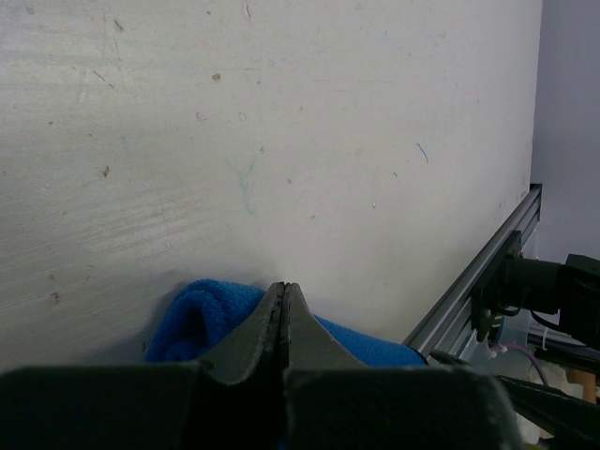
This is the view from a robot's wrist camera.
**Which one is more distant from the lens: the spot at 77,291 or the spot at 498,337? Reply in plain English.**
The spot at 498,337 is farther.

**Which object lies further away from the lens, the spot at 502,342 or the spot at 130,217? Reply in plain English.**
The spot at 502,342 is deeper.

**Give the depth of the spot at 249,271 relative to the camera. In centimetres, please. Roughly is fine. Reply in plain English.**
It's about 15 cm away.

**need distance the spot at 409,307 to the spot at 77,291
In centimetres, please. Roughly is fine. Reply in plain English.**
Just about 23 cm.

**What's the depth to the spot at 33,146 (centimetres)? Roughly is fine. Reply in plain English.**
Looks like 9 cm.

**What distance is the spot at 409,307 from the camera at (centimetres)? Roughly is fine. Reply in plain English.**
About 27 cm.

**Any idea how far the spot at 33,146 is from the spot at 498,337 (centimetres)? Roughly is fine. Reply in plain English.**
Roughly 56 cm in a straight line.

